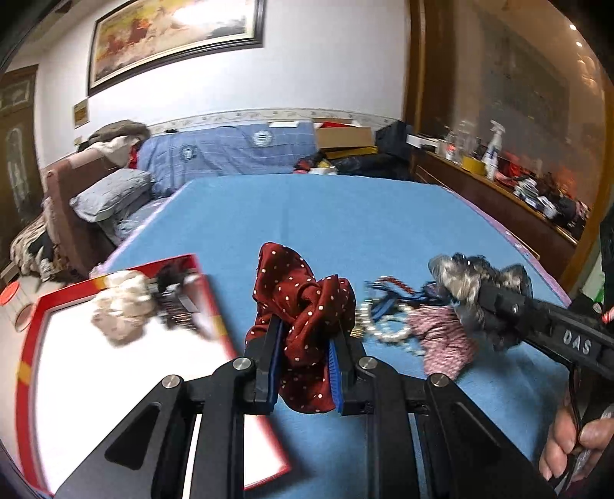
The direct distance between the surface at (413, 118) and the surface at (222, 222) works out to 151.5 centimeters.
The surface at (222, 222) is at a depth of 40.3 centimeters.
Between the surface at (297, 137) and the surface at (174, 300), the object deeper in the scene is the surface at (297, 137).
The surface at (413, 118) has a depth from the camera of 127.1 centimeters.
